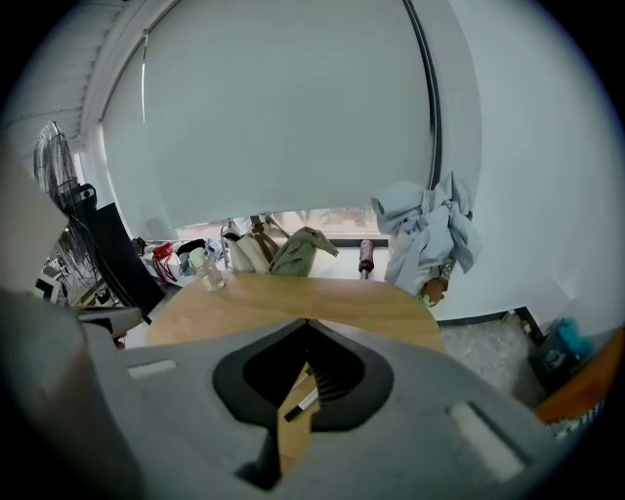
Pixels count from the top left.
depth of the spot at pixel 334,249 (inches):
26.0
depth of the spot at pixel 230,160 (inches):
24.2
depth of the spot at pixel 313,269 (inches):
27.1
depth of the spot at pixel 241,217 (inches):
31.0
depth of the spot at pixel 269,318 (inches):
15.9
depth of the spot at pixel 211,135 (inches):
21.6
